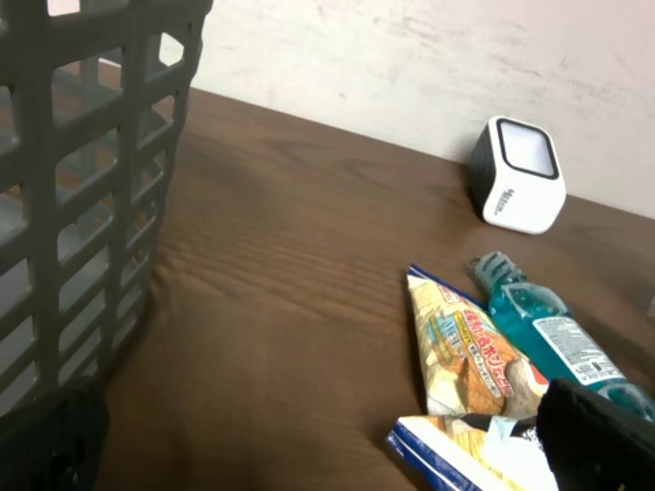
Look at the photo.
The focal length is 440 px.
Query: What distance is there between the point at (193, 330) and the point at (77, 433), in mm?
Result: 202
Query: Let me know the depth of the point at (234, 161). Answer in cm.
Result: 45.1
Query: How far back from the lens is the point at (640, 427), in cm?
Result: 7.2
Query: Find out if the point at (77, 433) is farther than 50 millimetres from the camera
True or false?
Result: true
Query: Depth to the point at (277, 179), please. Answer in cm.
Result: 44.9
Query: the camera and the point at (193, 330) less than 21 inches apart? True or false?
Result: true
